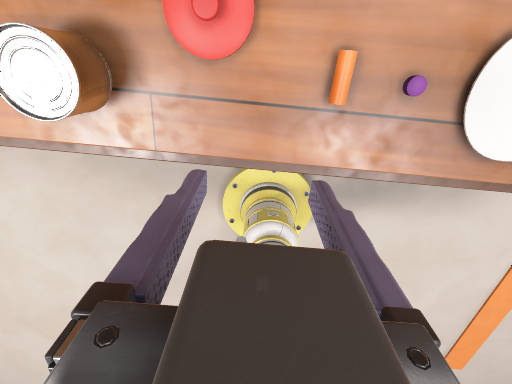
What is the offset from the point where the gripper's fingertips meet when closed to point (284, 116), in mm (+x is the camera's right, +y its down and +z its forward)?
(27, -72, 83)

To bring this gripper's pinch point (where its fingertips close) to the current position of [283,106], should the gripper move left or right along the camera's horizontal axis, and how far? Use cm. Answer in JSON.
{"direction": "right", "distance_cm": 2.5}

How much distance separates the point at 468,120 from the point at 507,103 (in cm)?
3.7

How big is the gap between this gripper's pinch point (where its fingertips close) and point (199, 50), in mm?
140

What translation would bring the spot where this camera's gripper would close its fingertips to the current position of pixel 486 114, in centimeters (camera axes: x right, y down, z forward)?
(22.1, -7.1, 7.1)

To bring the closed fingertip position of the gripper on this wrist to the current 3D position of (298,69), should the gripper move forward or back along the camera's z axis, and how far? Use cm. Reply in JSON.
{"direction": "forward", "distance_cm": 6.3}

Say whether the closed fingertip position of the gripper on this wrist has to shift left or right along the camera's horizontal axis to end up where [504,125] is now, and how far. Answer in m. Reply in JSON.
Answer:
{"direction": "right", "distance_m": 0.245}

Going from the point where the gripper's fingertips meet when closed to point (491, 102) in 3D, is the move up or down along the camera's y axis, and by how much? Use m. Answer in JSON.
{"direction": "up", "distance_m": 0.081}

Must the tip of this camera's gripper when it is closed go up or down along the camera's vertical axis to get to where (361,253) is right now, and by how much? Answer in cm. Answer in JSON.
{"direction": "down", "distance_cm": 2.9}

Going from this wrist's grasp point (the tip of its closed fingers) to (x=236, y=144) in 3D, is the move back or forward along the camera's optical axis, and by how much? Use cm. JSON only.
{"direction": "forward", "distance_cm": 9.6}

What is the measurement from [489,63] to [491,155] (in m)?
0.093

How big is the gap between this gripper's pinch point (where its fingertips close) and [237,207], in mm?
987

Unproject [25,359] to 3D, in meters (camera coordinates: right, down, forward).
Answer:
(-1.661, 1.207, 1.793)

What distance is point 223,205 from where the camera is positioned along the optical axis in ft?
3.756

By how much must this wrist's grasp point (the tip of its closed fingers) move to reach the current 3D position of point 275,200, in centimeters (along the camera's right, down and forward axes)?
(7.7, 3.8, 83.4)

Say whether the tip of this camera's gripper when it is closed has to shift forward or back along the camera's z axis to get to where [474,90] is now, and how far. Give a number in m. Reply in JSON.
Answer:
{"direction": "forward", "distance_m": 0.062}

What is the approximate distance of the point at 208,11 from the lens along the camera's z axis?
19.5 cm

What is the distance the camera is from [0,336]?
5.502ft

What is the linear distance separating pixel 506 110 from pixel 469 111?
0.038 meters

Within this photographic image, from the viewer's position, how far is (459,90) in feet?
0.781
